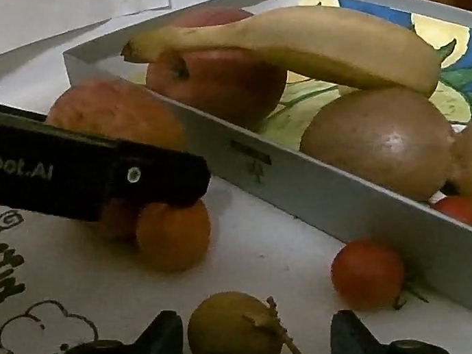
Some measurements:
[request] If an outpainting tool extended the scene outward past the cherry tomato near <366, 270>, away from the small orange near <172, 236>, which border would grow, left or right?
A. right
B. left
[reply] A
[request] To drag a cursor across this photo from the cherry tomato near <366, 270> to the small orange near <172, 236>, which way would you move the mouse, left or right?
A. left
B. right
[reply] A
